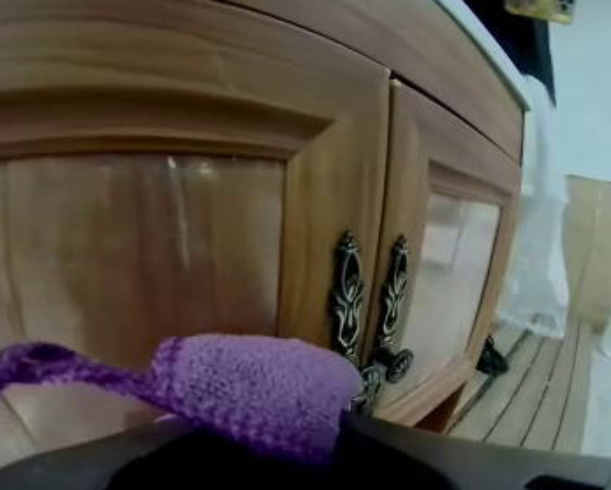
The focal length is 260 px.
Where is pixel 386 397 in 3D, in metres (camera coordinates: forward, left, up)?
(0.191, -0.068, -0.121)

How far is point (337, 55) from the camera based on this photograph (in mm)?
99

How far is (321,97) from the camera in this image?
99mm

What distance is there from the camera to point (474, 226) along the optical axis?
22.8 cm

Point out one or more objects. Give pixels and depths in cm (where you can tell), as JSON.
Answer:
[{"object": "purple crocheted cloth", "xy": [249, 390]}, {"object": "wooden cabinet doors", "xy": [66, 254], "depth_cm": 6.3}]

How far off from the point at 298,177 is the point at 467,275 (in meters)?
0.220

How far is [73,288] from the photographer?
65mm

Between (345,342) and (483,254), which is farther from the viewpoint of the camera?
(483,254)

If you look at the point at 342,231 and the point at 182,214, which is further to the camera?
the point at 342,231

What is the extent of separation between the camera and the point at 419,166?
0.145 m

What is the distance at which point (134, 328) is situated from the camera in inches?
3.11

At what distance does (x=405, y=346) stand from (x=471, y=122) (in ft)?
0.579

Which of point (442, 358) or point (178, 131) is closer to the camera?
point (178, 131)

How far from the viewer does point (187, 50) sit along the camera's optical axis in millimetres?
68

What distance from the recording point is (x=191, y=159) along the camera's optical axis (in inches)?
3.23

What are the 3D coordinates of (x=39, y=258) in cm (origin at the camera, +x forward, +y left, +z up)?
(5.8, 8.0, -0.2)

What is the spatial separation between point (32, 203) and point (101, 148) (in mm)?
27

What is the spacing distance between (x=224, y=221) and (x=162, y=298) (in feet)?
0.117
